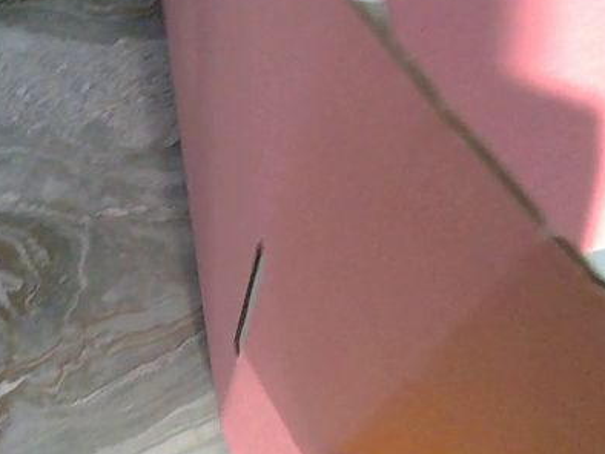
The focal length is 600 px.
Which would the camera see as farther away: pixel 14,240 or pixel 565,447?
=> pixel 14,240
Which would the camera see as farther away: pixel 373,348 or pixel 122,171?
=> pixel 122,171
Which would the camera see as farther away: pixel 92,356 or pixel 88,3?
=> pixel 88,3
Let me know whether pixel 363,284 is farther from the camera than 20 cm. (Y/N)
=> N
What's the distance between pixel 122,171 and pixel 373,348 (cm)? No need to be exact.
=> 15 cm
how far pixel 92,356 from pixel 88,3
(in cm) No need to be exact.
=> 16 cm
